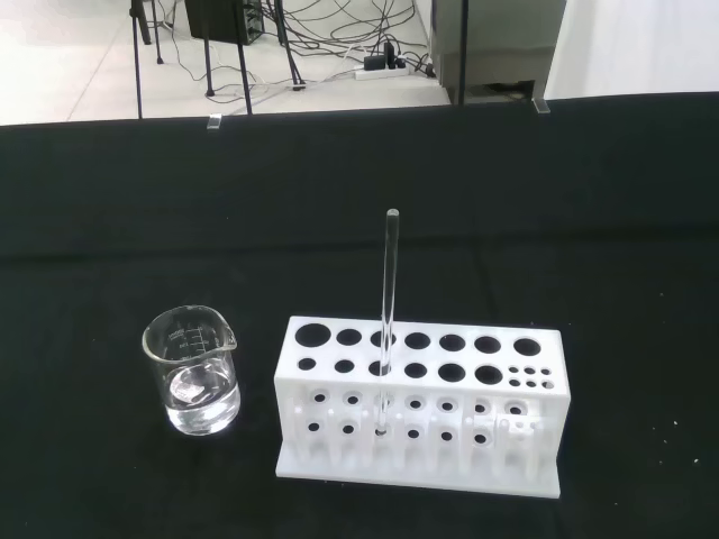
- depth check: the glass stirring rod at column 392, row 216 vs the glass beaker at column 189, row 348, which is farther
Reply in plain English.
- Of the two, the glass stirring rod at column 392, row 216 and the glass beaker at column 189, row 348, the farther is the glass beaker.
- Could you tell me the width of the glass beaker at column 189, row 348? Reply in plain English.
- To fit around the glass beaker at column 189, row 348, the fingers should spread 0.061m.
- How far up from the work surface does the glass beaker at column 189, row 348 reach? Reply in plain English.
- The glass beaker at column 189, row 348 rises 0.100m from the work surface.
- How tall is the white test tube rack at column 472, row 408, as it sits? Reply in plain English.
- The white test tube rack at column 472, row 408 stands 0.090m high.
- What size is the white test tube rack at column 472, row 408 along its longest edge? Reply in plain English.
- The true length of the white test tube rack at column 472, row 408, not its pixel size, is 0.227m.
